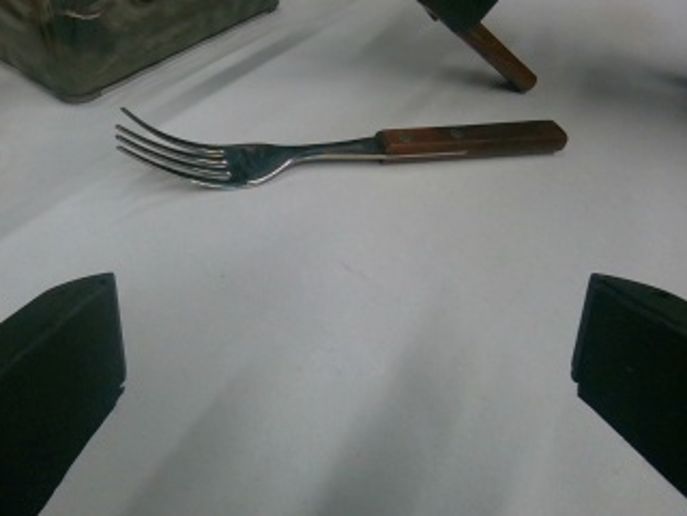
which nearer the spot at (256, 379) vs the spot at (651, 349) - The spot at (651, 349).
the fork seen at (333, 151) camera distance - 19 centimetres.
